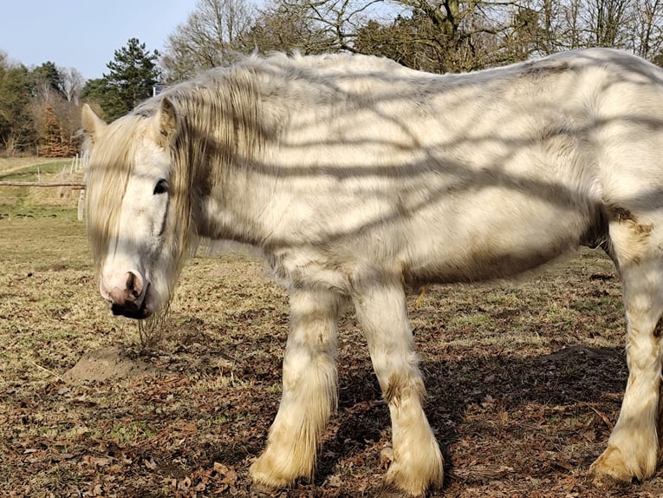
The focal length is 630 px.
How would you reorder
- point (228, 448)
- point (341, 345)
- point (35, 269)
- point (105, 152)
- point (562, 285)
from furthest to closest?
point (35, 269)
point (562, 285)
point (341, 345)
point (228, 448)
point (105, 152)

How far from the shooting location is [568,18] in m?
14.6

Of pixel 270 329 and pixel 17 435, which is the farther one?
pixel 270 329

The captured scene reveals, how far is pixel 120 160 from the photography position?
301 cm

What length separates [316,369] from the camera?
352 centimetres

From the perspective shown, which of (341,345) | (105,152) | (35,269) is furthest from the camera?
(35,269)

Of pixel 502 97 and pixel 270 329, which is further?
pixel 270 329

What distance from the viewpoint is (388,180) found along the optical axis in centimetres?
321

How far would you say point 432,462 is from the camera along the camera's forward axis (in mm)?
3225

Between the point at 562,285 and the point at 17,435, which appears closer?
the point at 17,435

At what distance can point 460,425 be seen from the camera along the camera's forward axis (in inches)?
162

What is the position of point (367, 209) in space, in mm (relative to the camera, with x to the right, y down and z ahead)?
(183, -198, 3172)

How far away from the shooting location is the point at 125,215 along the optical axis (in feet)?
9.72

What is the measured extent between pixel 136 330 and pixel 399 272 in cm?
498

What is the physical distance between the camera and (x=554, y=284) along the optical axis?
31.7 feet

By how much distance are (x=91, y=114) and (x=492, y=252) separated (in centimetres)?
219

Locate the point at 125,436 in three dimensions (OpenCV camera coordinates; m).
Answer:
(-1.37, 1.25, 4.20)

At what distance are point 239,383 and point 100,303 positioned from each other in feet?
14.1

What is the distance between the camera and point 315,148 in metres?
3.27

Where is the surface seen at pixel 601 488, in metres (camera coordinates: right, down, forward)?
(1.34, 1.19, 3.15)

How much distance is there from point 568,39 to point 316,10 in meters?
4.98

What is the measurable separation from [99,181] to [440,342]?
170 inches

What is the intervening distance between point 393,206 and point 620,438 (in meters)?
1.69
